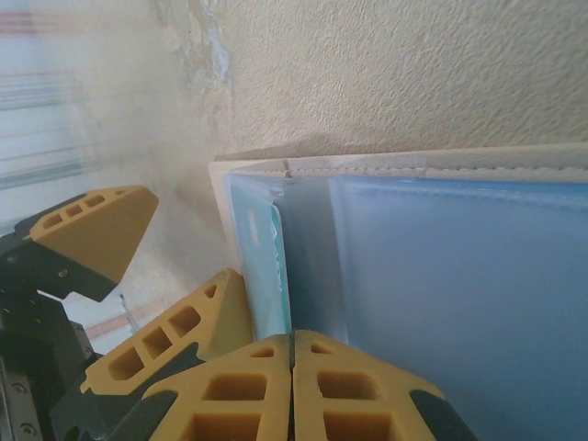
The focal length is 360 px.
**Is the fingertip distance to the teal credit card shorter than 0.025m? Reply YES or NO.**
NO

